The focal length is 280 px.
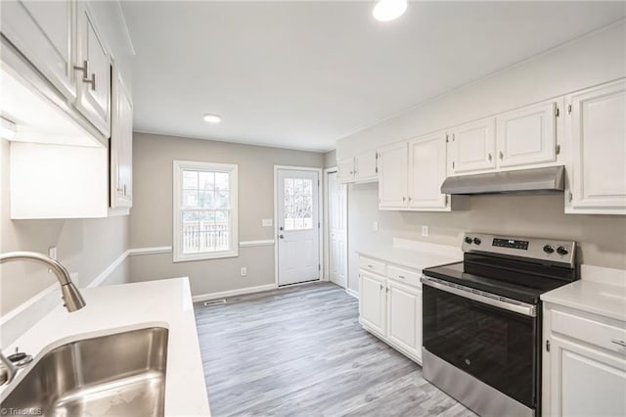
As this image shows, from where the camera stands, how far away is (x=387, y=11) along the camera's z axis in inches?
57.8

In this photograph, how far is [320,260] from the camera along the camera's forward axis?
17.2 ft

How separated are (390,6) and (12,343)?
2.28 m

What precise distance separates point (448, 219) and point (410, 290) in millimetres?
841

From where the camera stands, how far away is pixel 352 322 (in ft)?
11.1

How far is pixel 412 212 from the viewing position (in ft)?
10.4

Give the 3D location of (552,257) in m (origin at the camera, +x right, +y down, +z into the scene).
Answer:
(1.68, 0.35, 1.94)

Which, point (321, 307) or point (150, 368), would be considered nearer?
point (150, 368)

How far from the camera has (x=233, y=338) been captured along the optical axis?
3016 mm

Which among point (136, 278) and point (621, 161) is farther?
point (136, 278)

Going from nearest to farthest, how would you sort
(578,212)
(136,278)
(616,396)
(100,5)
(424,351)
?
(100,5) → (616,396) → (578,212) → (424,351) → (136,278)

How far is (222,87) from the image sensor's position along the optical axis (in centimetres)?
245

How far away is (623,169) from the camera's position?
1571 millimetres

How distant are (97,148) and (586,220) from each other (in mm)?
2880

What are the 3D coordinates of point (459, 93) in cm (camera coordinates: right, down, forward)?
(130, -102, 245)

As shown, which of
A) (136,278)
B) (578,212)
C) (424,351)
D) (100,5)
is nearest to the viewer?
(100,5)

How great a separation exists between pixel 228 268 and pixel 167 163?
183cm

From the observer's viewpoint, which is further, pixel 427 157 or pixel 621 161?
pixel 427 157

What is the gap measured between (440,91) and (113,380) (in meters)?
2.98

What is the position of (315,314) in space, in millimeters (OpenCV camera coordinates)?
(32, 1397, 3629)

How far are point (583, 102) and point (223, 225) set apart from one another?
4256 millimetres

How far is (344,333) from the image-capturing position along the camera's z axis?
10.2 ft

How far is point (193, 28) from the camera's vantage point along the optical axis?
165 centimetres
